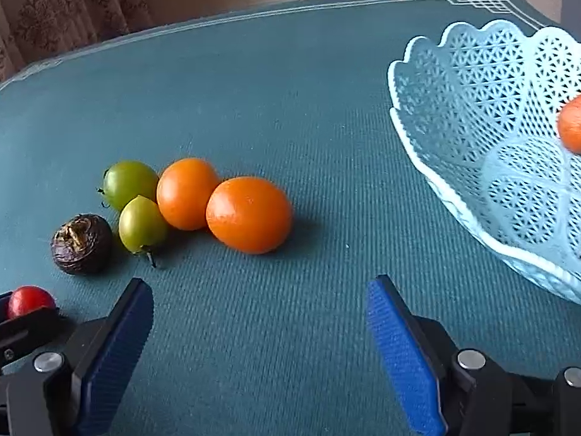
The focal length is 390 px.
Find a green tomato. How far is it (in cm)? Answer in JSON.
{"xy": [142, 225], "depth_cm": 20.0}
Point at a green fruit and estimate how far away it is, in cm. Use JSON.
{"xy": [128, 179], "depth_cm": 21.9}
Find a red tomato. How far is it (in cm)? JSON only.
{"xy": [26, 299], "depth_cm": 17.2}
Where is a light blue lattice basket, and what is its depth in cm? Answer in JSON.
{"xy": [479, 100], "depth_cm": 21.6}
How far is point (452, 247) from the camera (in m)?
0.172
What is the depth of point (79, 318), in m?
0.186
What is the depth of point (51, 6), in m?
0.723
